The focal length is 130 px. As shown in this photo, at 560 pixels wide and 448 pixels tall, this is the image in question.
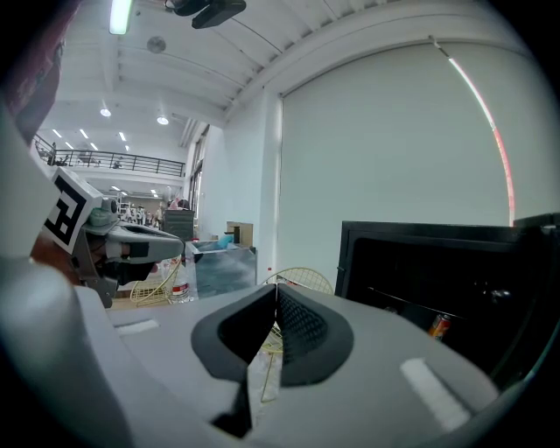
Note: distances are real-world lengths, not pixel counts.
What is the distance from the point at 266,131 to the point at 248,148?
0.974 ft

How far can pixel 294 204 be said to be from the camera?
1.201 meters

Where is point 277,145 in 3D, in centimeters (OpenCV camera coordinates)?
(-0.6, -80.4, 130.9)

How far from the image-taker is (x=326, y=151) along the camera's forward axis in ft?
3.153

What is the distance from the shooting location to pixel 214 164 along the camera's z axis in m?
2.296

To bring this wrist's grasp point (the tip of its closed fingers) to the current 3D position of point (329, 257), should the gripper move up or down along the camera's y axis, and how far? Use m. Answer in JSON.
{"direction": "down", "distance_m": 0.230}

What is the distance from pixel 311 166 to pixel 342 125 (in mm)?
425

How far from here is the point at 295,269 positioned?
1200 millimetres

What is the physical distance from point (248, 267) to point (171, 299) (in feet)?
3.256

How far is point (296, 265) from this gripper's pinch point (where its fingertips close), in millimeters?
1141

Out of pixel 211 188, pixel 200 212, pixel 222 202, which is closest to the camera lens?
pixel 222 202

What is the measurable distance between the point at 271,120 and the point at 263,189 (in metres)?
0.806

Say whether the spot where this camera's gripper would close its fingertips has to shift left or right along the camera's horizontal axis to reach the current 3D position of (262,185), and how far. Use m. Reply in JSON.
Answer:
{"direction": "left", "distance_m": 0.137}

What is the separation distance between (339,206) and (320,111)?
0.898 m

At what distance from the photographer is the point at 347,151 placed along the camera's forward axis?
0.844 meters

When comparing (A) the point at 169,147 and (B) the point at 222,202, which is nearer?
(B) the point at 222,202

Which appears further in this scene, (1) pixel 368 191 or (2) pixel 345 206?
(2) pixel 345 206

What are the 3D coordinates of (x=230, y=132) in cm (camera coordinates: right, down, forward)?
(-77.5, -143.2, 185.1)

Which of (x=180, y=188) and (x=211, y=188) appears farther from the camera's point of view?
(x=180, y=188)

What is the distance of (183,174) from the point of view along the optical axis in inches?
216.71

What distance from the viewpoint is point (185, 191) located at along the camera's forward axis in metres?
5.380

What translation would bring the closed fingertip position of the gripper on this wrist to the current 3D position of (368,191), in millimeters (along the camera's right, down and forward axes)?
(599, -247, 654)

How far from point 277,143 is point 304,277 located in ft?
4.538

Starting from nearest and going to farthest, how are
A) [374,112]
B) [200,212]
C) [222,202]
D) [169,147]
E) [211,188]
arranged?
1. [374,112]
2. [222,202]
3. [211,188]
4. [200,212]
5. [169,147]

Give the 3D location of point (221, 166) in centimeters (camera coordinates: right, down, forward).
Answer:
(-93.6, -89.5, 200.9)

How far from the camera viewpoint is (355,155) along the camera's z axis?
2.642 ft

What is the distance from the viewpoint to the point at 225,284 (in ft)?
3.192
